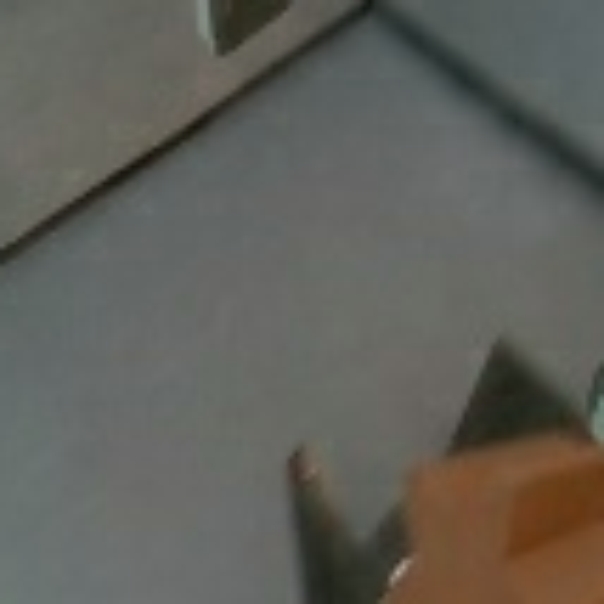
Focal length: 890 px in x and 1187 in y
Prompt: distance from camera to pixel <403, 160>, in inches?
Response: 18.0 inches

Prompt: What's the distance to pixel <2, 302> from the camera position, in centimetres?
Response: 42.3 centimetres

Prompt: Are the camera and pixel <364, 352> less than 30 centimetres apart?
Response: no

